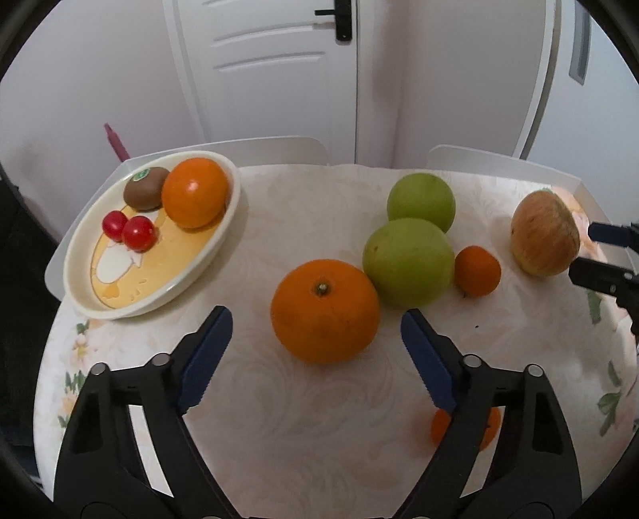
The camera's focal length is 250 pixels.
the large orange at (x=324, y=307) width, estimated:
54 mm
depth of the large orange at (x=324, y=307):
107 mm
